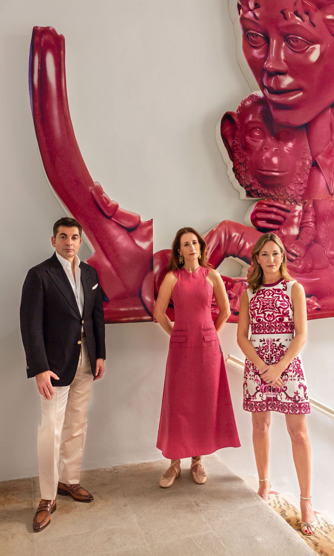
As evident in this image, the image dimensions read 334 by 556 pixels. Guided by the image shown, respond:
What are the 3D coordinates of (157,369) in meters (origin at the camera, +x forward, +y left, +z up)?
(3.23, 0.07, -0.70)

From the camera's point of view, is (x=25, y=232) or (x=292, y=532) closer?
(x=292, y=532)

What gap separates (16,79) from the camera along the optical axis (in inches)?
112

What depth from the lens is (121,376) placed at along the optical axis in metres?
3.14

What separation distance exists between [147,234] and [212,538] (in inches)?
76.3

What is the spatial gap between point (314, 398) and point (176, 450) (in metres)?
1.49

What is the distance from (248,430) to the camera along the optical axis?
3.42m

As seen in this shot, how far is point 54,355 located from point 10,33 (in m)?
2.17

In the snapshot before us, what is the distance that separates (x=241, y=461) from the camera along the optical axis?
3393 mm

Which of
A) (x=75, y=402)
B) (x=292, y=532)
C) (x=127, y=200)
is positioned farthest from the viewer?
(x=127, y=200)

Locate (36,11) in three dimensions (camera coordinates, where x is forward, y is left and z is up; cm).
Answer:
(289, 89, 181)

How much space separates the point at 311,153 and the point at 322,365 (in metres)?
1.77

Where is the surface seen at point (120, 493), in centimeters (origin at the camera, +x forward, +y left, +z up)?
(268, 30, -137)

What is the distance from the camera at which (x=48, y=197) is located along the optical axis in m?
2.96

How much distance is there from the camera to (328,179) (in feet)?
11.5

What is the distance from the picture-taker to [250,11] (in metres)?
3.26

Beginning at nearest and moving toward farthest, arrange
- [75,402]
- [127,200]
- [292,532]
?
[292,532] → [75,402] → [127,200]

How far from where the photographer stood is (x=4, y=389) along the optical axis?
2.91 m

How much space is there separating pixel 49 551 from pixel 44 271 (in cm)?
145

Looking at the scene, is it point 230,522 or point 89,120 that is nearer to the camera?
point 230,522

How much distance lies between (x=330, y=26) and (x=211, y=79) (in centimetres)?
111

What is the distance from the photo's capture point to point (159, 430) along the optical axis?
2.85 metres

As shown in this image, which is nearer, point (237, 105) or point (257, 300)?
point (257, 300)
